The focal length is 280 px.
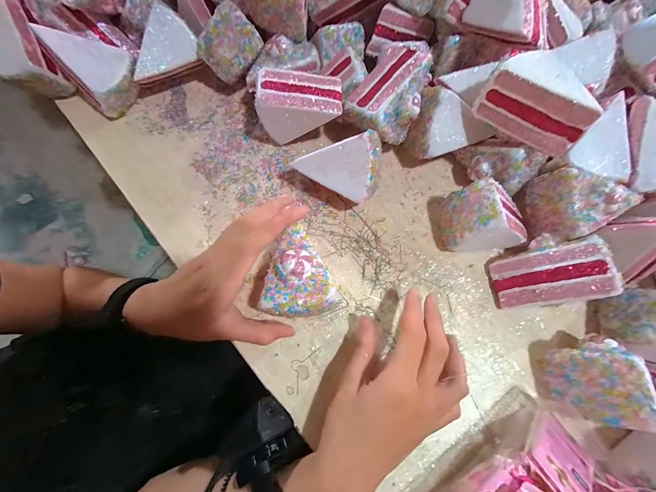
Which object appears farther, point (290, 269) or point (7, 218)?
point (7, 218)

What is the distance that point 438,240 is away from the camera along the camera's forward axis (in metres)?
0.301

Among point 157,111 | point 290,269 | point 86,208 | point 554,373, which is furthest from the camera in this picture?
point 86,208

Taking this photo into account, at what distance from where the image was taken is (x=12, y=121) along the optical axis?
1.221m

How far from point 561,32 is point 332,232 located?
0.314m

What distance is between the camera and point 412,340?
22.3 centimetres

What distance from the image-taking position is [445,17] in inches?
12.32

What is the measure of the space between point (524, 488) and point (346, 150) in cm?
29.4

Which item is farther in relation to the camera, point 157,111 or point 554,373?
point 157,111

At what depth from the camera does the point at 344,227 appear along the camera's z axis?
11.96 inches

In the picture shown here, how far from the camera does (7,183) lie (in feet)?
3.822

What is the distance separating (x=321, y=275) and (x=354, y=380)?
87 mm

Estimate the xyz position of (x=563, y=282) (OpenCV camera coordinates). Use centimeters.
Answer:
(20.6, 3.2, 24.6)

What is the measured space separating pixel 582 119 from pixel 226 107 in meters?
0.361

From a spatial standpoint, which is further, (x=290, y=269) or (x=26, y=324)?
(x=26, y=324)

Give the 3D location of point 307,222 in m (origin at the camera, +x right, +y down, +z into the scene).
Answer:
(-0.022, -0.025, 0.303)

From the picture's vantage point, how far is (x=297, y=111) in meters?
0.286

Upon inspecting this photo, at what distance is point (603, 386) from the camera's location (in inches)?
8.43

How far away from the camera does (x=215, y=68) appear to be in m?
0.326

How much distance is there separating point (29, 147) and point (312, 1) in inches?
59.27

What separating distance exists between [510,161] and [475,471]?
0.891ft

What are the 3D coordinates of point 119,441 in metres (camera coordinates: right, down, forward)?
(-0.216, 0.202, 0.291)

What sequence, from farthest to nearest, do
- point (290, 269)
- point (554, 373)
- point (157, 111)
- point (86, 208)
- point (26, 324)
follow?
point (86, 208), point (157, 111), point (26, 324), point (554, 373), point (290, 269)
